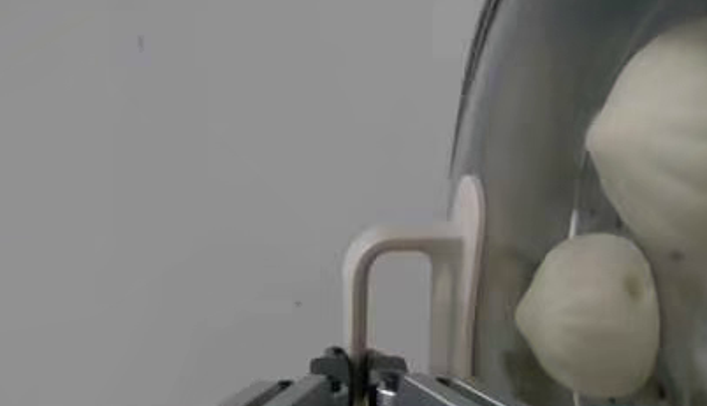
(1) In this picture, how far from the camera is the point at x=426, y=125? Answer in a sentence.
Solution: In this image, the depth of the point at x=426, y=125 is roughly 50.7 centimetres.
(2) Is the point at x=104, y=166 less than 110 centimetres from the camera? Reply YES or NO.
Solution: YES
(3) What depth does the camera see the point at x=417, y=211 at? Answer in a sentence.
Solution: Relative to the camera, the point at x=417, y=211 sits at a depth of 51.3 centimetres.
(4) Tell me the distance from the camera to the point at x=387, y=104. Answer in a sentence.
Solution: The point at x=387, y=104 has a depth from the camera of 50.4 centimetres.
